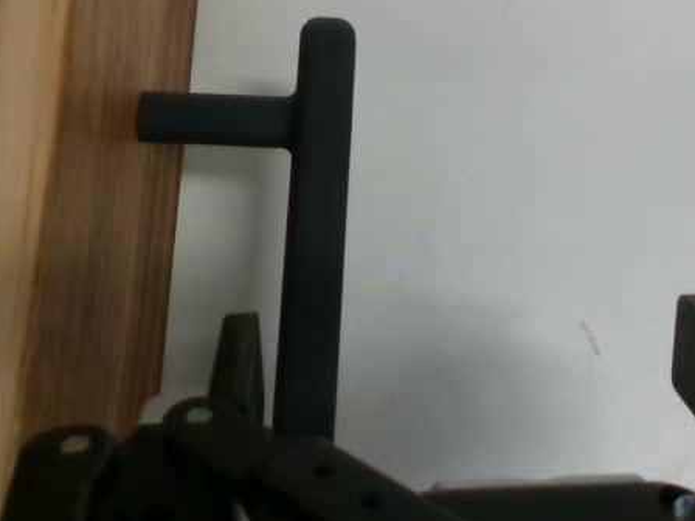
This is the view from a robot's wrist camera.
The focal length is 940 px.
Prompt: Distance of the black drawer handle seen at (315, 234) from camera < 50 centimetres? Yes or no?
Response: yes

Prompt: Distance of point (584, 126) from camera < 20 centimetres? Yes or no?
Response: no

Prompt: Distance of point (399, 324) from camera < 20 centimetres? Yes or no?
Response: no

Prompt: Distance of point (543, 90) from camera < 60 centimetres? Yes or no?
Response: yes

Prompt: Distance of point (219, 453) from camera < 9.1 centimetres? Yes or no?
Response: no

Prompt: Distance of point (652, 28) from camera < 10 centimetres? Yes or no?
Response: no

